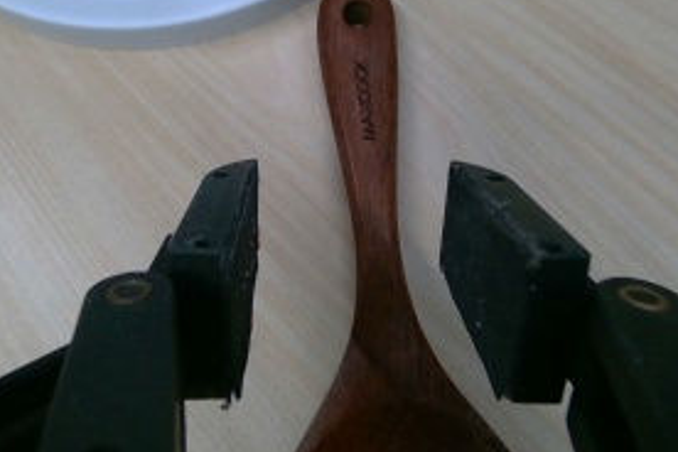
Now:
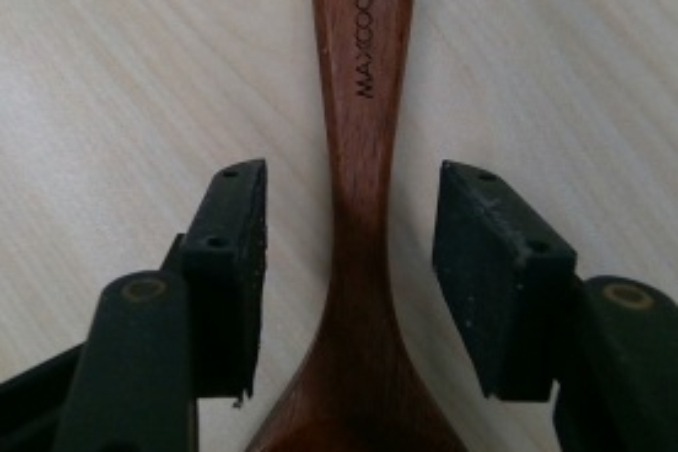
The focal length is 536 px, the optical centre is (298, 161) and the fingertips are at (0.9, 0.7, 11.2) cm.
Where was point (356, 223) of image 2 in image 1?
[371, 236]
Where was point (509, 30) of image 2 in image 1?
[475, 92]
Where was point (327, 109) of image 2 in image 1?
[342, 153]
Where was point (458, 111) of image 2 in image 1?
[444, 154]
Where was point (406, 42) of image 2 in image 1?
[396, 103]
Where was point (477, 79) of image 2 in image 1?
[456, 129]
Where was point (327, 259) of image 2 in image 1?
[353, 280]
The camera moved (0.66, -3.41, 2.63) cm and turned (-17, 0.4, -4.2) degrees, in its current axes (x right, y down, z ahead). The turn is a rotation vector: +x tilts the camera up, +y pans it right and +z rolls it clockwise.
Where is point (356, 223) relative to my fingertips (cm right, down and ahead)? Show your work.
In image 1: (371, 236)
Lens distortion: small
Without the rotation = (371, 236) rotated by (17, -0.4, 4.2) degrees = (367, 81)
Parallax in y = 81 - 223 = -142 px
Pixels from centre = 81 - 161 = -80 px
Depth = (focal length * move down - pixels from centre * move ahead) / parallax = (536 * (-3.41) - (-80) * 2.63) / (-142) = (-1827.76 - (-210.4)) / (-142) = -1617.36 / (-142) = 11.4 cm
Right of the camera = (x - centre x) * depth / focal length = (356 - 298) * 11.4 / 536 = 1.2 cm
Down from the camera = (y - centre y) * depth / focal length = (223 - 161) * 11.4 / 536 = 1.3 cm
Offset = (right, down, depth) - fingertips = (1.2, 1.3, 11.4) - (0.9, 0.7, 11.2) = (0.3, 0.6, 0.2) cm
Between the fingers? yes
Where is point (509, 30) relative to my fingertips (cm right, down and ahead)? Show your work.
In image 1: (475, 92)
Lens distortion: small
Without the rotation = (475, 92) rotated by (17, -0.4, 4.2) degrees = (497, -66)
Parallax in y = -66 - 30 = -96 px
Pixels from centre = -66 - 161 = -227 px
Depth = (focal length * move down - pixels from centre * move ahead) / parallax = (536 * (-3.41) - (-227) * 2.63) / (-96) = (-1827.76 - (-597.01)) / (-96) = -1230.75 / (-96) = 12.8 cm
Right of the camera = (x - centre x) * depth / focal length = (509 - 298) * 12.8 / 536 = 5.0 cm
Down from the camera = (y - centre y) * depth / focal length = (30 - 161) * 12.8 / 536 = -3.1 cm
Offset = (right, down, depth) - fingertips = (5.0, -3.1, 12.8) - (0.9, 0.7, 11.2) = (4.1, -3.8, 1.6) cm
Between the fingers? no
